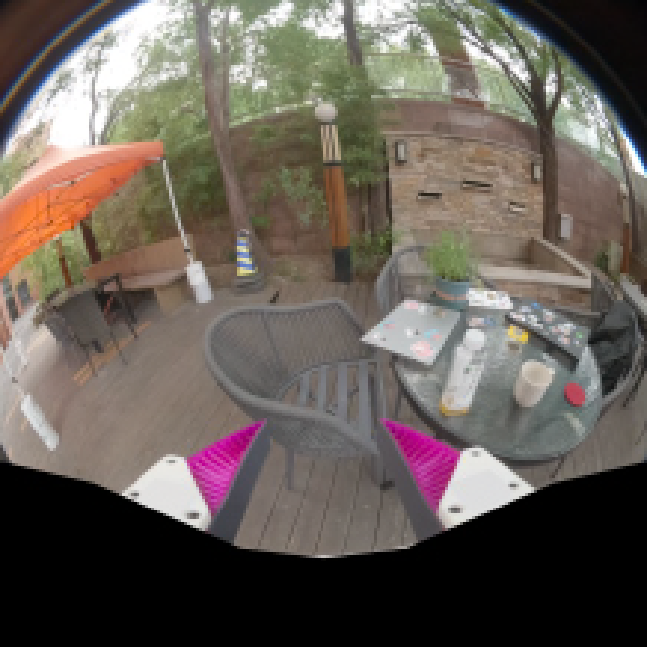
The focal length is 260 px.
Is the spot at (x=152, y=221) at a shallower depth than the papers at (x=411, y=330)? Write 1 for yes and 0 for no. 0
Tell me the distance from the viewpoint to the spot at (x=422, y=170). In feet, please. Around 9.3 feet.
How far is the spot at (x=351, y=102) from me, looking through this camera in feet? Roughly 6.8 feet from the viewpoint.
How much distance separates the camera from the spot at (x=372, y=307) in feet? About 8.2 feet.
